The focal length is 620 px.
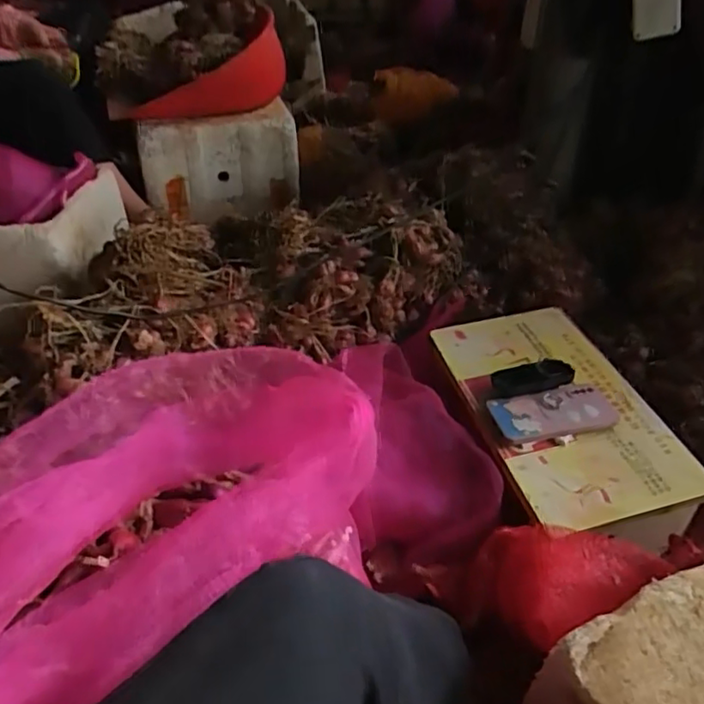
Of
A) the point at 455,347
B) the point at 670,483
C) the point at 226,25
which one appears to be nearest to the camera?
the point at 670,483

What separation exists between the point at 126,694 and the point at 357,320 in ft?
2.555

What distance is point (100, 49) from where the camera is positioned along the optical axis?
139.5 centimetres

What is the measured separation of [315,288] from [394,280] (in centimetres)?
13.3

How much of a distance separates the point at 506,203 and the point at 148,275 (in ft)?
2.373

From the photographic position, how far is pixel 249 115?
1.451 m

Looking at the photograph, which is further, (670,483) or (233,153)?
(233,153)

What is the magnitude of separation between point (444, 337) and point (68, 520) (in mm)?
661

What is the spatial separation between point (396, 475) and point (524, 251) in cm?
56.4

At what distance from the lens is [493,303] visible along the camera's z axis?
1.114 meters

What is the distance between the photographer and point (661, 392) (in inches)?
39.76

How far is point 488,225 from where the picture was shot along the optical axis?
4.122ft

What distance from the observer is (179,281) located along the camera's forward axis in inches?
39.45

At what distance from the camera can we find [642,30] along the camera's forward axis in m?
1.137

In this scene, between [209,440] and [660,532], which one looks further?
[660,532]

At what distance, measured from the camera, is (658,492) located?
0.755 meters

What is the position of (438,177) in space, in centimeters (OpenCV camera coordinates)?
(17.2, -34.9, 124.2)

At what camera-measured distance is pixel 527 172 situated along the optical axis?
1292mm

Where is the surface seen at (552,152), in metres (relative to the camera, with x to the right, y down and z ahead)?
(0.407, -0.406, 1.265)

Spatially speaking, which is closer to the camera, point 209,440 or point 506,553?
point 209,440

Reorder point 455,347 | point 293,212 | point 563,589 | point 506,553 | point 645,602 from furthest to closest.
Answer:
point 293,212 → point 455,347 → point 506,553 → point 563,589 → point 645,602

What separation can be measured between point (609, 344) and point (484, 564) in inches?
22.26

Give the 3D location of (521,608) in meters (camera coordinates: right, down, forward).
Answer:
(0.162, 0.244, 0.594)
